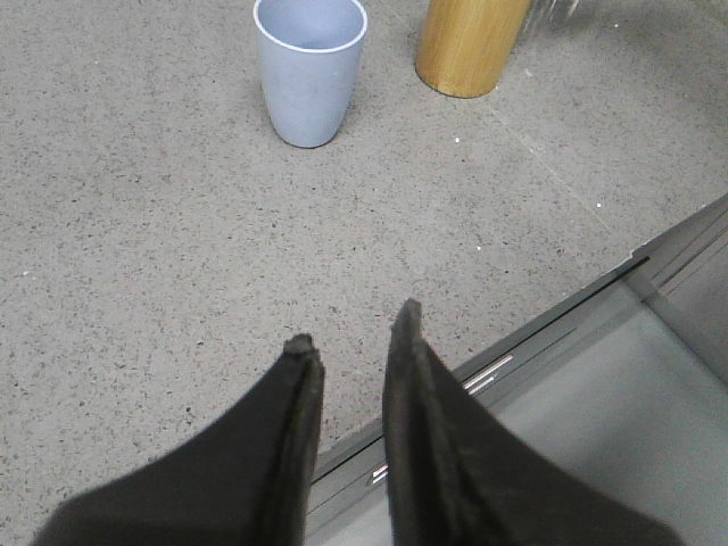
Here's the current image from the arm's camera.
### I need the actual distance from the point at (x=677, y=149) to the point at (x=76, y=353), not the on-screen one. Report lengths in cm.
51.5

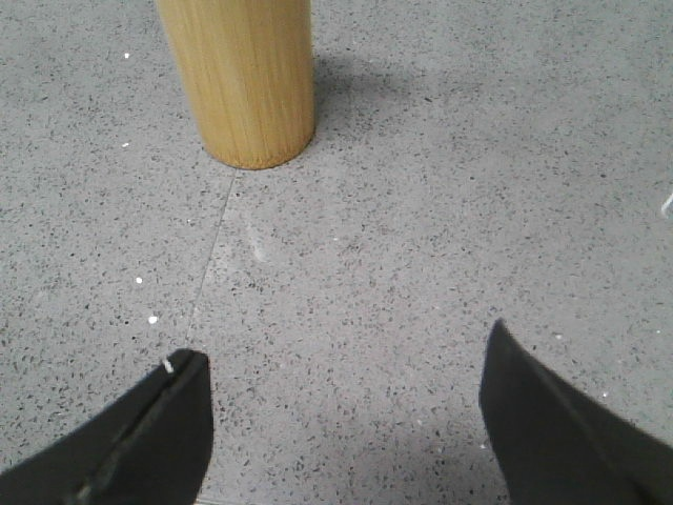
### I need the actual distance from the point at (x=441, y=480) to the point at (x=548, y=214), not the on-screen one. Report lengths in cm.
17.0

